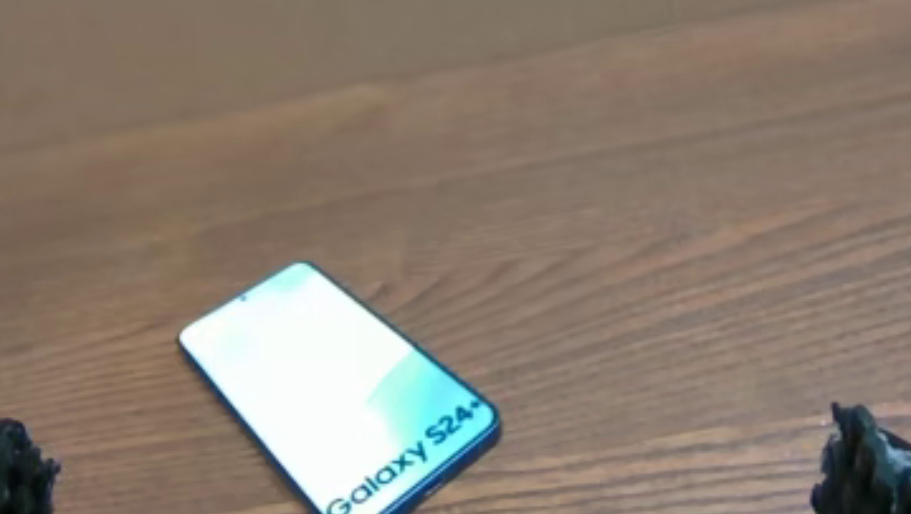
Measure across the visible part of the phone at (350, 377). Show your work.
Actual span ≈ 7.3 cm
Opposite edges: (262, 447), (403, 336)
Span in pixels = sqrt((403 - 262)^2 + (447 - 336)^2) = 179 px
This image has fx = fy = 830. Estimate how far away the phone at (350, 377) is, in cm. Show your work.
Distance from the camera = focal length * actual span / span in pixels = 830 * 7.3 / 179 = 33.8 cm
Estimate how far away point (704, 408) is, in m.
0.302
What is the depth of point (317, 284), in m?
0.402
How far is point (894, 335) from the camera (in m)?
0.315
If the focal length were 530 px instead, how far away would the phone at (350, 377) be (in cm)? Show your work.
Distance from the camera = focal length * actual span / span in pixels = 530 * 7.3 / 179 = 21.6 cm
